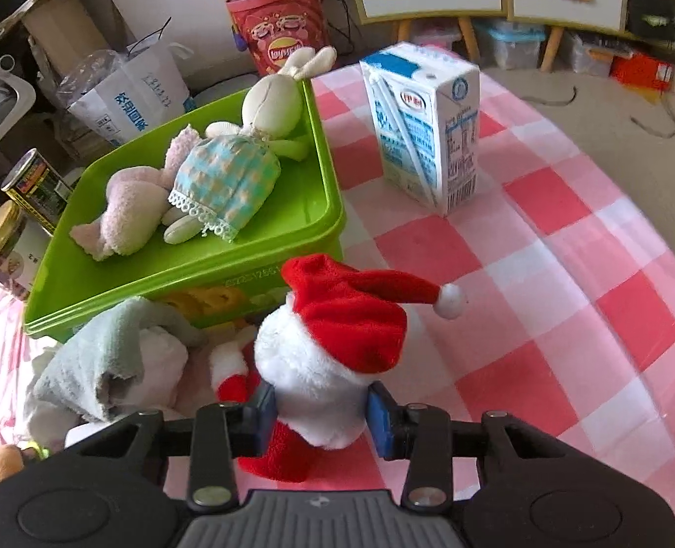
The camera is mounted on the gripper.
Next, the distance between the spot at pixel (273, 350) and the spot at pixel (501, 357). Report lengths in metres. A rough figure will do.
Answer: 0.13 metres
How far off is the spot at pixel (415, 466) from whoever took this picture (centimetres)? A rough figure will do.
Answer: 7 centimetres
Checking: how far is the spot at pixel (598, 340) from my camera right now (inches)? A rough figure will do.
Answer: 7 inches
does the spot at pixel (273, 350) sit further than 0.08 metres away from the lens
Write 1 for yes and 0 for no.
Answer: 1
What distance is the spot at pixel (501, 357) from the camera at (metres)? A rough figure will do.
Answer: 0.19 metres
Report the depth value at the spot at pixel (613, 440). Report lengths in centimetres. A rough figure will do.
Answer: 14 centimetres
